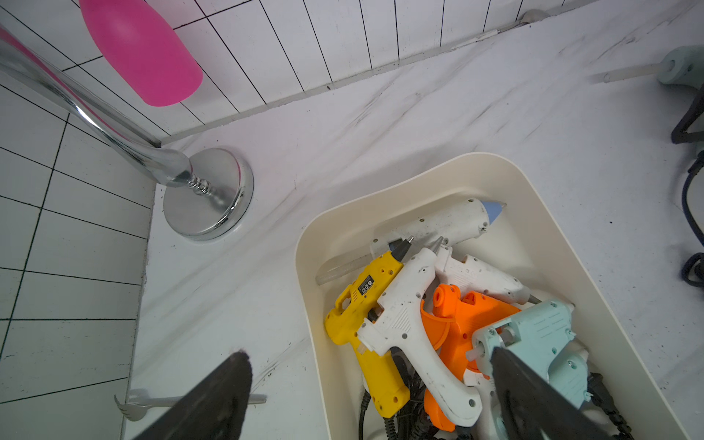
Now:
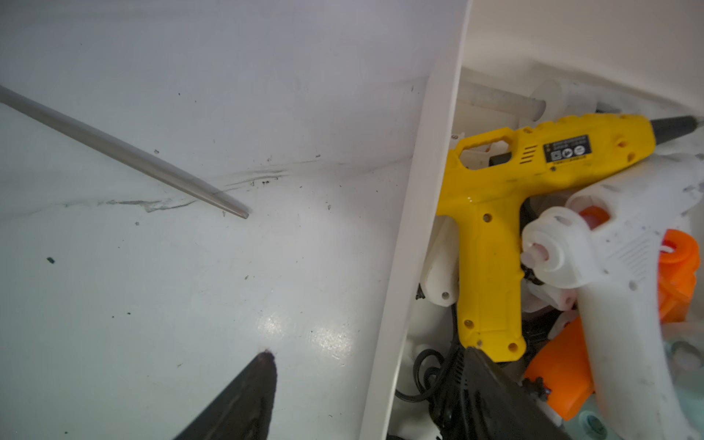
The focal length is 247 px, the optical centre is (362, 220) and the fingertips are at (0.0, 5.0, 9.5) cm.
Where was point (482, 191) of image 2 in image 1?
[347, 323]
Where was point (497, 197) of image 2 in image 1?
[354, 322]
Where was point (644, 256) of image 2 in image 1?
[406, 318]
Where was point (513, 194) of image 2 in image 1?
[359, 316]
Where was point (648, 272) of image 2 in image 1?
[411, 324]
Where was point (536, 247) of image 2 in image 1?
[361, 343]
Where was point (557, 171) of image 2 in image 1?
[367, 296]
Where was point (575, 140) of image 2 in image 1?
[367, 279]
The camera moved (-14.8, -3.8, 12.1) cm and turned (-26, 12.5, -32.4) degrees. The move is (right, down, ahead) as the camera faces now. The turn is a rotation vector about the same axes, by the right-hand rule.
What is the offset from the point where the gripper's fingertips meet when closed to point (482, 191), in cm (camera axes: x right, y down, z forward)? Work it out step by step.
Match in image 1: (347, 323)
Lens distortion: small
With the camera's turn undone = (347, 323) rotated by (26, -12.5, 32.4) degrees = (274, 174)
Shift in x = 274 - 482 = -208 px
Pixels from centre = 274 - 362 = -88 px
Depth = (focal length · move right - pixels from centre · move ahead) / shift = (247 · (-14.8) - (-88) · 12.1) / (-208) = (-3655.6 - (-1064.8)) / (-208) = -2590.8 / (-208) = 12.5 cm
Right of the camera = (x - centre x) · depth / focal length = (482 - 362) · 12.5 / 247 = 6.1 cm
Down from the camera = (y - centre y) · depth / focal length = (191 - 220) · 12.5 / 247 = -1.5 cm
Offset = (right, down, depth) - fingertips = (6.1, -1.5, 12.5) - (0.0, 5.0, 9.5) = (6.1, -6.5, 3.0) cm
Would the fingertips close on that exact spot? no
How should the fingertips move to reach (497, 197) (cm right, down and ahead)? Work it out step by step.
Match in image 1: (354, 322)
Lens distortion: small
With the camera's turn undone = (354, 322) rotated by (26, -12.5, 32.4) degrees = (281, 177)
Shift in x = 281 - 497 = -216 px
Pixels from centre = 281 - 362 = -81 px
Depth = (focal length · move right - pixels from centre · move ahead) / shift = (247 · (-14.8) - (-81) · 12.1) / (-216) = (-3655.6 - (-980.1)) / (-216) = -2675.5 / (-216) = 12.4 cm
Right of the camera = (x - centre x) · depth / focal length = (497 - 362) · 12.4 / 247 = 6.8 cm
Down from the camera = (y - centre y) · depth / focal length = (197 - 220) · 12.4 / 247 = -1.2 cm
Offset = (right, down, depth) - fingertips = (6.8, -1.2, 12.4) - (0.0, 5.0, 9.5) = (6.8, -6.2, 2.9) cm
Would the fingertips close on that exact spot? no
